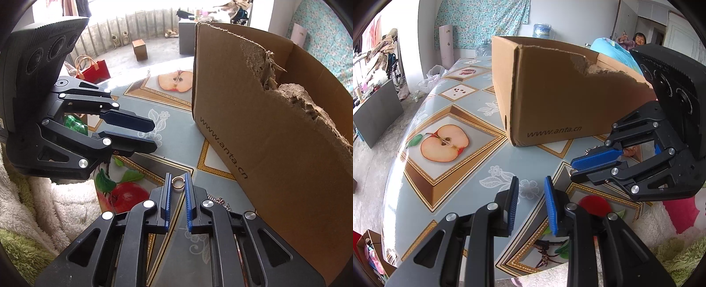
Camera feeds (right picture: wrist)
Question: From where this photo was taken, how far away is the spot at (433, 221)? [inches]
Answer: approx. 3.5 inches

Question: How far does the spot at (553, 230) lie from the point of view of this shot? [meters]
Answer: approx. 0.069 meters

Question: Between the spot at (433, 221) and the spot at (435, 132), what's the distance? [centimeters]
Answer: approx. 12.3 centimeters

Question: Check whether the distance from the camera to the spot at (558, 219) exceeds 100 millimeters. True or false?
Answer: false

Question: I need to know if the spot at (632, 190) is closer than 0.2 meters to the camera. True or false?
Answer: true

